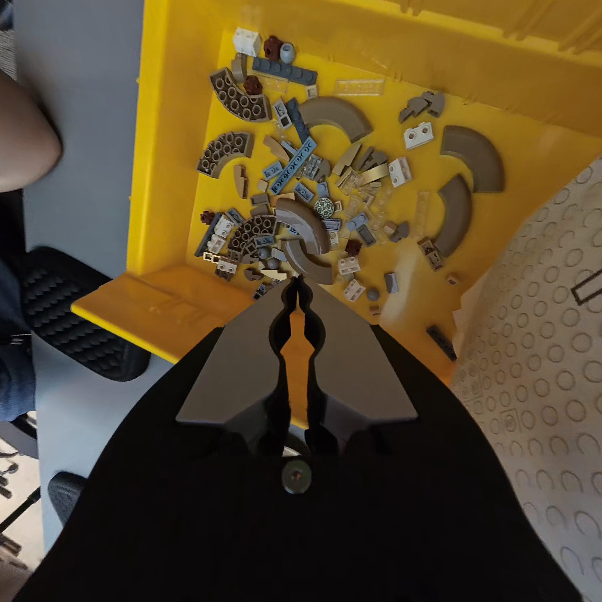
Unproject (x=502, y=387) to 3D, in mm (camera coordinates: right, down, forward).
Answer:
(82, 35, 103)

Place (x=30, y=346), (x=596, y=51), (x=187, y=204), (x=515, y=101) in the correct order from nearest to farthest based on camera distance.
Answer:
(x=596, y=51) → (x=515, y=101) → (x=187, y=204) → (x=30, y=346)

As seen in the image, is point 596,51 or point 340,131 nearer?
point 596,51

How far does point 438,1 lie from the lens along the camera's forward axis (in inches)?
4.21

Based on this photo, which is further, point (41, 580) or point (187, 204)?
point (187, 204)

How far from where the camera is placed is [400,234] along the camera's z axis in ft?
0.597

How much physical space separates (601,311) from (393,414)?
7.0cm

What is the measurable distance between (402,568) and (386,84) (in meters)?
0.225

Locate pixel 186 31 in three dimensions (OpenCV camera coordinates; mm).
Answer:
(-73, -170, 160)

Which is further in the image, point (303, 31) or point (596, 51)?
point (303, 31)

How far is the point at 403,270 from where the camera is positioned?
19.5 cm

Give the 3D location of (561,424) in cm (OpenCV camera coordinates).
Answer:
(8.1, 3.8, 7.9)

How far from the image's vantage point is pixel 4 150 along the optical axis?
202 mm

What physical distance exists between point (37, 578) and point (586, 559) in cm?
12.5

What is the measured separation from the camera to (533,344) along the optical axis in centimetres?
9.3

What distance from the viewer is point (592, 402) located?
0.236 feet

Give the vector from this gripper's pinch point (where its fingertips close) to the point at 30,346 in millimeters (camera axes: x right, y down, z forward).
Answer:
(-384, 79, 206)

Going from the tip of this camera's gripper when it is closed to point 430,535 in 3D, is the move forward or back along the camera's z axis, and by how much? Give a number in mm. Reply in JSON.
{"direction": "back", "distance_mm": 110}

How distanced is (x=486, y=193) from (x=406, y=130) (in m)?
0.067

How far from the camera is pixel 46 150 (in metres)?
0.232

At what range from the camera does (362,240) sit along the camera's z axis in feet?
0.637

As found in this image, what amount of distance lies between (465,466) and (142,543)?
64 mm

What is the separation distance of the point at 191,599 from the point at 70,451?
1.897 feet

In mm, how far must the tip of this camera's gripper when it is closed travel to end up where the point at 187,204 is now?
137

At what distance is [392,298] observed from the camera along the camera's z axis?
0.669 ft

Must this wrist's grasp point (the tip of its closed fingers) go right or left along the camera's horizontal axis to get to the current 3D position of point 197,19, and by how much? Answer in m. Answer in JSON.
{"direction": "left", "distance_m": 0.065}

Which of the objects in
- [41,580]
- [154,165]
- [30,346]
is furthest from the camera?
[30,346]
